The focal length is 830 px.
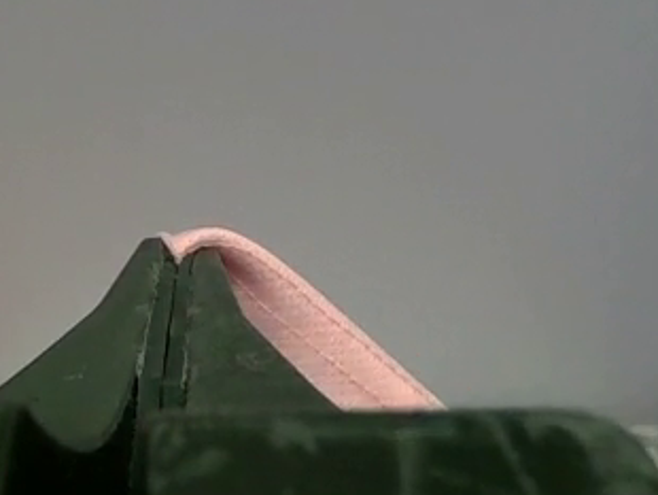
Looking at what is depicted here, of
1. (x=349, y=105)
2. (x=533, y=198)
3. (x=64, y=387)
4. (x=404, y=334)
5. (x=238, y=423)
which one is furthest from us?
(x=404, y=334)

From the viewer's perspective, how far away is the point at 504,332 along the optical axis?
0.854 m

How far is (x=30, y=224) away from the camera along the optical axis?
60.8cm

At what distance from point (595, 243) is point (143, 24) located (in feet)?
1.547

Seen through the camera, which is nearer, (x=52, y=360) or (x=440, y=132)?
(x=52, y=360)

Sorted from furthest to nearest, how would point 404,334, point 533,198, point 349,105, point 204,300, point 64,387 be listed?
1. point 404,334
2. point 533,198
3. point 349,105
4. point 204,300
5. point 64,387

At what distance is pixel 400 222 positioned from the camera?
2.321 ft

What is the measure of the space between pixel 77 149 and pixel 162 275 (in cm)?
48.3

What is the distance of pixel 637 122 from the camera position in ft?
2.283

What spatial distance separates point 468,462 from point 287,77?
1.829 feet

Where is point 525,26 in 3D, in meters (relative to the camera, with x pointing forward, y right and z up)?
(0.598, 0.138, 0.157)

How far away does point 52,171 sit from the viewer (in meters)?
0.580

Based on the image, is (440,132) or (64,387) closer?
(64,387)

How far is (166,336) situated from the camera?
98 mm

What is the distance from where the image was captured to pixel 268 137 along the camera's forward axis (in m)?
0.609

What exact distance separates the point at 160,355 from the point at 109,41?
1.537 ft

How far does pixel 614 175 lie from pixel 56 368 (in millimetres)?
705

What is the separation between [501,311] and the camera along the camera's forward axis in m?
0.831

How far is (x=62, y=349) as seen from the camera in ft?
0.305

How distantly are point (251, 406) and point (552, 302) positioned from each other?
0.793m

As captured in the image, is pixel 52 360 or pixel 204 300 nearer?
pixel 52 360

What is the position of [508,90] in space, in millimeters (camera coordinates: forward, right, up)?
(637, 133, 119)

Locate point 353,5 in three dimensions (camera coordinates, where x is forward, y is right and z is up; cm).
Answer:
(54.9, 1.6, 16.2)
